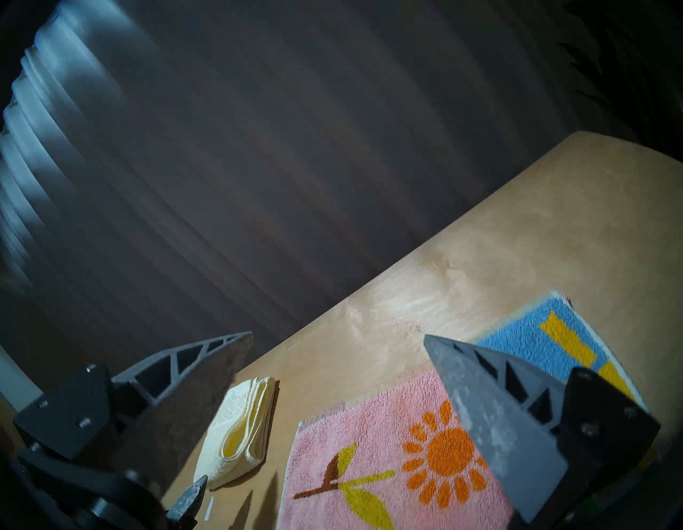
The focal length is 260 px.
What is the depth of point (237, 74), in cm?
78.8
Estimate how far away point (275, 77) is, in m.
0.787
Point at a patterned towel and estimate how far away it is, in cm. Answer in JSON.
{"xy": [390, 459], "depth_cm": 23.0}
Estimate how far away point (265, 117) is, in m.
0.852
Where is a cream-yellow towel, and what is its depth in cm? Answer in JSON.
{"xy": [233, 449], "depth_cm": 35.9}
